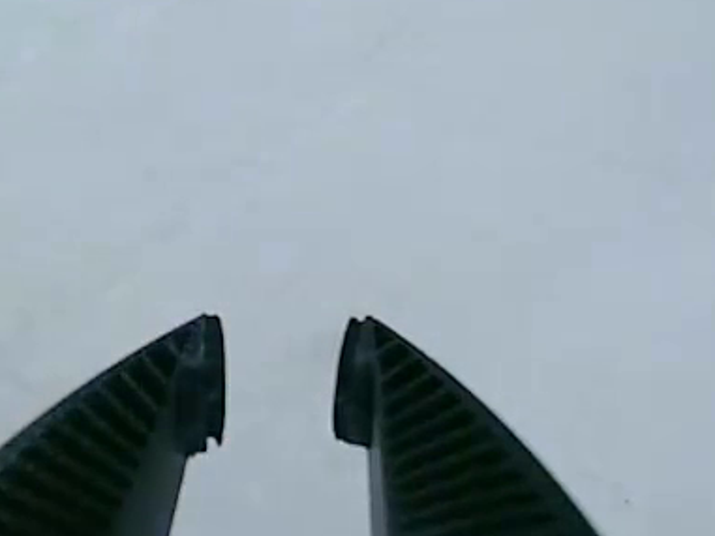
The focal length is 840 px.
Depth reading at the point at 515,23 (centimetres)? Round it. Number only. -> 31
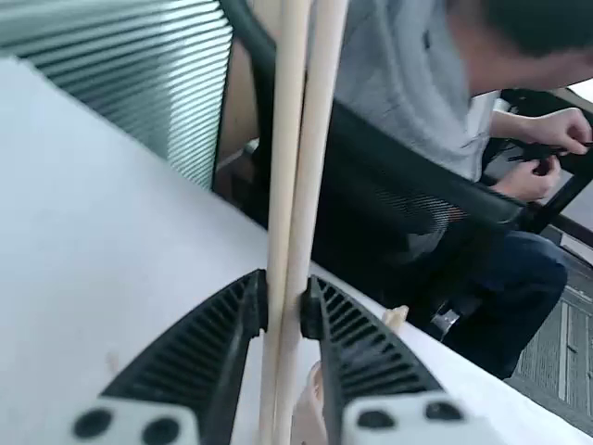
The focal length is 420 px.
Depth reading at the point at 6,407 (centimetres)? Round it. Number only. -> 32
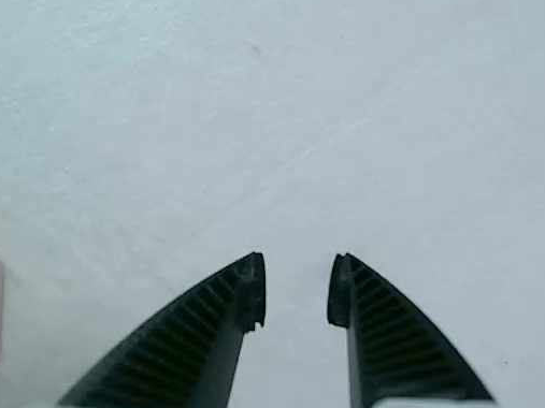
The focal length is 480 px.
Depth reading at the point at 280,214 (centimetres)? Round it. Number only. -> 27
